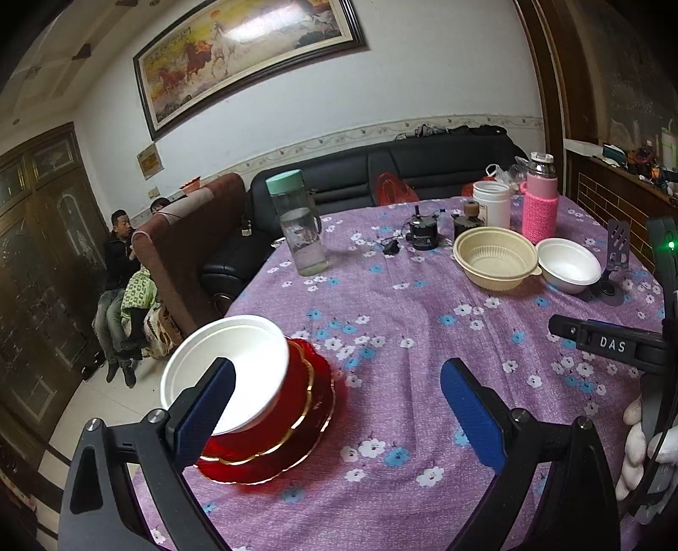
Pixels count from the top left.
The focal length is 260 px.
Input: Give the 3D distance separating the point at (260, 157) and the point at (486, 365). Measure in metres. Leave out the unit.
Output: 1.94
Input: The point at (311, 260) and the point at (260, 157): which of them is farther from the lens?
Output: point at (260, 157)
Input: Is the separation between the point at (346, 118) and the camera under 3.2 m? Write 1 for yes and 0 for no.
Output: 1
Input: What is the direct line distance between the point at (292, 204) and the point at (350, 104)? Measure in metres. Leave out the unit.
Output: 1.43
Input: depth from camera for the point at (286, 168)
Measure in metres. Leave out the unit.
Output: 1.61
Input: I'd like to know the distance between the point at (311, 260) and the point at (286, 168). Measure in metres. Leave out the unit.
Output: 1.36
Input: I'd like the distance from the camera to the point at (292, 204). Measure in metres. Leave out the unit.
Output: 0.46
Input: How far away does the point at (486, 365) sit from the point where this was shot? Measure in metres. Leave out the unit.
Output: 0.27
